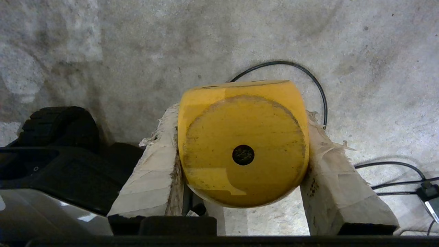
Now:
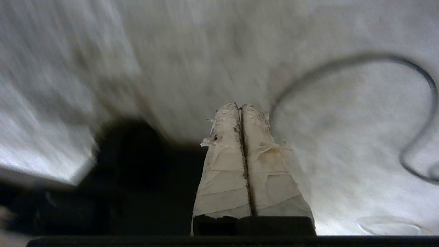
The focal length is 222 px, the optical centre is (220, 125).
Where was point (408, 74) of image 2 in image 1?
[305, 81]
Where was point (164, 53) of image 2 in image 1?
[127, 43]
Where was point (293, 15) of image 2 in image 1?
[229, 25]
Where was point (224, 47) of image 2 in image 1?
[178, 44]
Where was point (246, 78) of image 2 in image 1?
[193, 74]
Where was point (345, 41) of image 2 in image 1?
[263, 50]
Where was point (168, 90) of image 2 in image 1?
[123, 80]
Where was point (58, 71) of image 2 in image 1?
[11, 49]
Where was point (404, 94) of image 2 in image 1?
[305, 98]
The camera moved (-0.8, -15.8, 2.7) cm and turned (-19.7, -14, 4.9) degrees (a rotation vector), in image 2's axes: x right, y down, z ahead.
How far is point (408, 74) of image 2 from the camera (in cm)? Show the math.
Match in image 1: (305, 81)
Lens distortion: small
Without the rotation = (305, 81) rotated by (19.7, 14, -4.9) degrees = (388, -36)
Shift in y = -36 − 74 = -110 px
Pixels from centre = -36 − 125 = -161 px
Depth = (focal length × move down − pixels from centre × move ahead) ÷ shift = (222 × (-15.8) − (-161) × 2.7) ÷ (-110) = (-3507.6 − (-434.7)) ÷ (-110) = -3072.9 ÷ (-110) = 27.9 cm
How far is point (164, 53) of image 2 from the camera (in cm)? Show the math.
Match in image 1: (127, 43)
Lens distortion: small
Without the rotation = (127, 43) rotated by (19.7, 14, -4.9) degrees = (164, -41)
Shift in y = -41 − 53 = -94 px
Pixels from centre = -41 − 125 = -166 px
Depth = (focal length × move down − pixels from centre × move ahead) ÷ shift = (222 × (-15.8) − (-166) × 2.7) ÷ (-94) = (-3507.6 − (-448.2)) ÷ (-94) = -3059.4 ÷ (-94) = 32.5 cm
